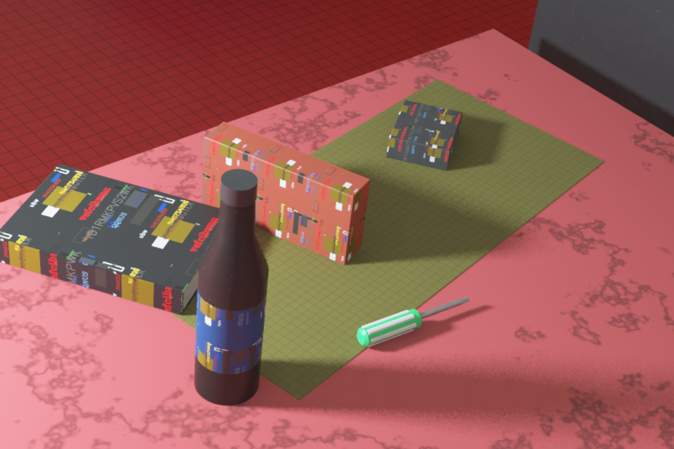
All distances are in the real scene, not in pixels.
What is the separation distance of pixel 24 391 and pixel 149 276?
0.168 m

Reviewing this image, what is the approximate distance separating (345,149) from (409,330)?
320 mm

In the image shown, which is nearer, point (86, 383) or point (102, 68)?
point (86, 383)

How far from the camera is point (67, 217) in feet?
4.169

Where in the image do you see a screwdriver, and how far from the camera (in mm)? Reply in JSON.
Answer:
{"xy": [399, 323], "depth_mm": 1211}

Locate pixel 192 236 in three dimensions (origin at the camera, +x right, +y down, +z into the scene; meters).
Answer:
(-0.147, 0.012, 1.266)

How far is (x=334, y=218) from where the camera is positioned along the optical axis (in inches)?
50.17

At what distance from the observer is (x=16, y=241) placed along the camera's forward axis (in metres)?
1.232

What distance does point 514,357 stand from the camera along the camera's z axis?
1216 millimetres

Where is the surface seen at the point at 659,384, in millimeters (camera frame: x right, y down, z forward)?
(312, 155, 1206)

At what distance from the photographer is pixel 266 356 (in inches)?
46.55

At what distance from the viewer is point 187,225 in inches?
50.37

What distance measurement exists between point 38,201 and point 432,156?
45.2 centimetres

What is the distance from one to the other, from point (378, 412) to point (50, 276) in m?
0.359

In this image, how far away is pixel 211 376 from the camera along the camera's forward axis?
1.109 m

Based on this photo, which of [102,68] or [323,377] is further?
[102,68]

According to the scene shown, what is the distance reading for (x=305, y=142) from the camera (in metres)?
1.476

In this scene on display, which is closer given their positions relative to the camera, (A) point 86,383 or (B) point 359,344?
(A) point 86,383

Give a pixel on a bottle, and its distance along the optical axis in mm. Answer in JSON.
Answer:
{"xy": [232, 298], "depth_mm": 1049}
